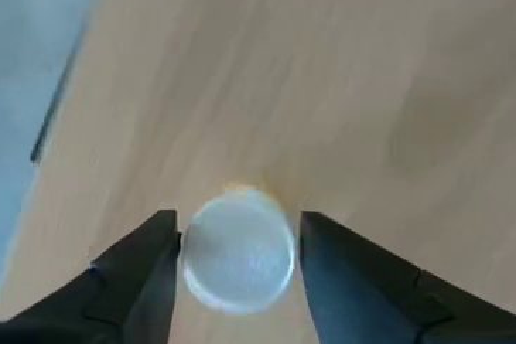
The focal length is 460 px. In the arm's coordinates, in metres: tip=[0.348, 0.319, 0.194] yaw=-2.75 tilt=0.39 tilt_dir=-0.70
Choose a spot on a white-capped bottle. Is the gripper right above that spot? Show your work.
White-capped bottle: at (236, 255)
Where the gripper would land: (247, 233)
Offset right in the picture ≈ -0.001 m
Offset up in the picture ≈ -0.002 m
Picture right, in the arm's axes = (cos(yaw), sin(yaw)) = (cos(-2.75), sin(-2.75)) = (-0.924, -0.382)
Picture up, in the arm's axes = (-sin(yaw), cos(yaw)) = (0.382, -0.924)
Move = offset right · picture right + offset up · picture up = -0.001 · (-0.924, -0.382) + (-0.002) · (0.382, -0.924) = (0.000, 0.002) m
New position = tip + move = (0.348, 0.319) + (0.000, 0.002) = (0.348, 0.321) m
Distance to move = √(0.000² + 0.002²) = 0.002 m
Lined up (within 0.02 m)? 0.002 < 0.02, so yes
